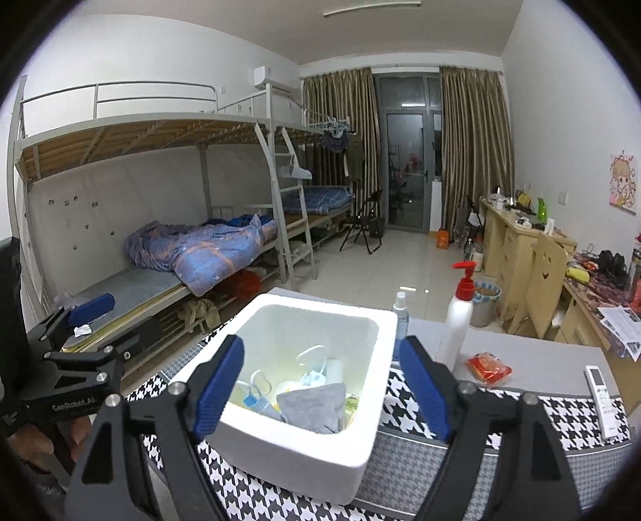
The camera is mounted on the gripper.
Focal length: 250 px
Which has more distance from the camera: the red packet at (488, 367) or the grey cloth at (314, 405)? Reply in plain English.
The red packet is further.
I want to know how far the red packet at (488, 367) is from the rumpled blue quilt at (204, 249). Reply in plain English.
roughly 1.49 m
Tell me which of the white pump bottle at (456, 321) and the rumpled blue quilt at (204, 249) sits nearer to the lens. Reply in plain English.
The white pump bottle is the nearer one.
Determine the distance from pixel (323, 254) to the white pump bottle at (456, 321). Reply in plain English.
My estimate is 2.73 m.
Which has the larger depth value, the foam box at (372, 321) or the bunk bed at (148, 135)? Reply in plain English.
The bunk bed, by depth.
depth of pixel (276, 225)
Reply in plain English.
Its depth is about 2.09 m.
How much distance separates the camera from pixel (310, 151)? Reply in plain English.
Approximately 3.83 m.
